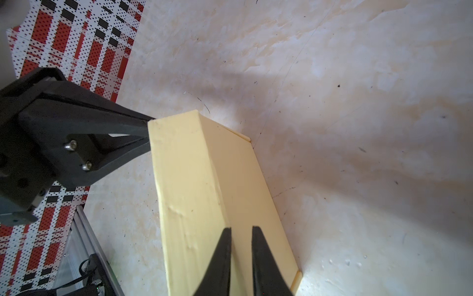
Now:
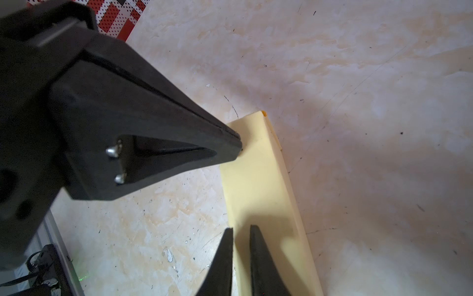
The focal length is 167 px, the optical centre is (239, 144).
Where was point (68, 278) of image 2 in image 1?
[109, 278]
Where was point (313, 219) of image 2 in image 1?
[276, 184]
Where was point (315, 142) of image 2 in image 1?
[270, 116]
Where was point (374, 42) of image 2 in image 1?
[307, 10]
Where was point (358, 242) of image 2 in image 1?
[314, 194]
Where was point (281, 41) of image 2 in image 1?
[234, 36]
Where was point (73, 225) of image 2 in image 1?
[107, 235]
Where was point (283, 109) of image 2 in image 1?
[242, 95]
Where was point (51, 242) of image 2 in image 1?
[94, 252]
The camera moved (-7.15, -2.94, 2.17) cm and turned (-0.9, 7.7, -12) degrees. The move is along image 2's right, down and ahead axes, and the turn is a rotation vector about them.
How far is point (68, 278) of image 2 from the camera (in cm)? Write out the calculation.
Same point in image 1: (109, 278)
Lens distortion: small, but non-square pixels can throw off triangulation
Estimated depth ≈ 29.1 cm
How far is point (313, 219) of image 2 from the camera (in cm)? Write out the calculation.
Same point in image 1: (276, 184)
Lens distortion: small
Corrected for the turn = (276, 184) rotated by (0.9, -7.7, 12) degrees = (244, 185)
Parallax in x = 244 − 313 = -69 px
Pixels from centre = 244 − 239 = 5 px
Depth = (focal length × move right − pixels from centre × move ahead) ÷ parallax = (167 × (-7.15) − 5 × 2.17) ÷ (-69) = (-1194.05 − 10.85) ÷ (-69) = -1204.9 ÷ (-69) = 17.5 cm
